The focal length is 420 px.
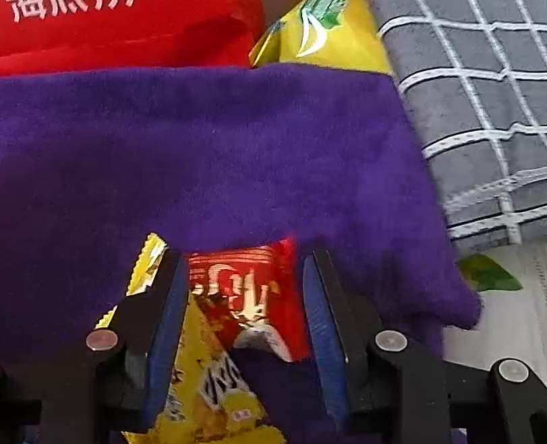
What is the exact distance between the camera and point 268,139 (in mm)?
232

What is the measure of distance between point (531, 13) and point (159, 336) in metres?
0.29

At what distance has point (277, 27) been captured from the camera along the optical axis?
24.0 centimetres

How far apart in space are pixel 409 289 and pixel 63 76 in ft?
0.79

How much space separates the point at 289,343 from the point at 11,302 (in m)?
0.14

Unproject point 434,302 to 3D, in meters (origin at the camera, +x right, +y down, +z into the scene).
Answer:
(0.058, 0.031, 0.143)

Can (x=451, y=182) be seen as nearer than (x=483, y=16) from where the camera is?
Yes

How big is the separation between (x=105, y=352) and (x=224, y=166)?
0.528 feet

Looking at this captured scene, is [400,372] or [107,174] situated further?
[107,174]

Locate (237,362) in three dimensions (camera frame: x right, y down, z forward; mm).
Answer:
(-14, 57, 161)

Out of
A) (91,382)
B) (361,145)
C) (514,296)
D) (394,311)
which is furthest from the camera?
(361,145)

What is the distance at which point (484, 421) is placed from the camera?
0.230 ft

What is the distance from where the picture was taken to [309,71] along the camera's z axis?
0.739 ft

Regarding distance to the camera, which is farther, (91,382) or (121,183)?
(121,183)

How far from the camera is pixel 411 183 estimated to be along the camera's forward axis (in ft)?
0.59

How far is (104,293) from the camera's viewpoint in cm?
18.3

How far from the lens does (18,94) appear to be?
9.54 inches

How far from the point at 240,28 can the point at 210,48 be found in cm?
2.2

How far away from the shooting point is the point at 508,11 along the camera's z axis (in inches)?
8.61

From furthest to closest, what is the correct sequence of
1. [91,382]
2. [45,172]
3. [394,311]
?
[45,172], [394,311], [91,382]

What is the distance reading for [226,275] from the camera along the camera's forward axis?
0.539 ft

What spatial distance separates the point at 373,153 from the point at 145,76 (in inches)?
5.59

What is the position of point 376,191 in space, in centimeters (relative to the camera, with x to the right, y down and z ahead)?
(4.8, -1.4, 18.9)
